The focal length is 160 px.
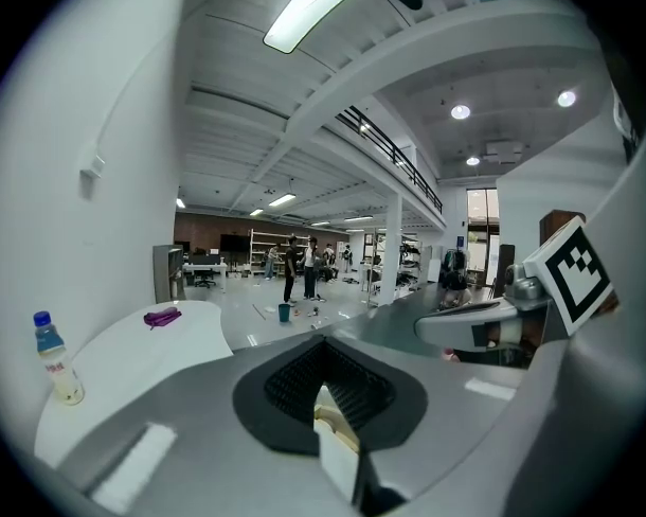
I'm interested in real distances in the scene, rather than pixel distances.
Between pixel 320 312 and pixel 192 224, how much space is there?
5124 millimetres

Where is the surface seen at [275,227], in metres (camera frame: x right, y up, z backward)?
(-1.752, 1.167, -5.734)

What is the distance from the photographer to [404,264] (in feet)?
14.48

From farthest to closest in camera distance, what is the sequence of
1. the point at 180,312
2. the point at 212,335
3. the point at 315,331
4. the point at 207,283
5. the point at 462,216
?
the point at 462,216
the point at 207,283
the point at 315,331
the point at 180,312
the point at 212,335

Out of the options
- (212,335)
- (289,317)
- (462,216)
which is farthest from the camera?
(462,216)

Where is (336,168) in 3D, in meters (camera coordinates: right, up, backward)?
(0.256, 1.709, -2.803)

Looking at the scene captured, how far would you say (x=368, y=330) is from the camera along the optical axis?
7.255 feet

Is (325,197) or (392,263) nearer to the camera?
(392,263)

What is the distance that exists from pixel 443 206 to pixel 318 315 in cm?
694.5

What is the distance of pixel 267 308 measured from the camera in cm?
323.8

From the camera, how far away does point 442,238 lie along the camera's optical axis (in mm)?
6067

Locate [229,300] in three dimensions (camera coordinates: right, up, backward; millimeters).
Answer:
(-2224, -999, -3403)

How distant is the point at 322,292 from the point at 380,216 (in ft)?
10.15

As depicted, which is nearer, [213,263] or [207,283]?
[213,263]

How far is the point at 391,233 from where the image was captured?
10.600ft

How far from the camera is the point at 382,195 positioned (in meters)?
3.92

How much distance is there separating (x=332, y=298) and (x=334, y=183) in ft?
9.63

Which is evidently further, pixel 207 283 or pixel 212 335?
pixel 207 283

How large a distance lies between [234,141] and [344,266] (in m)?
4.81

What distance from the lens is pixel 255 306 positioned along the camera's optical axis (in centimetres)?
325.6

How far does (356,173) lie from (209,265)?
3.98 metres

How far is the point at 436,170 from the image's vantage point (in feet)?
16.38

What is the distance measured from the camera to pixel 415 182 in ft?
13.62
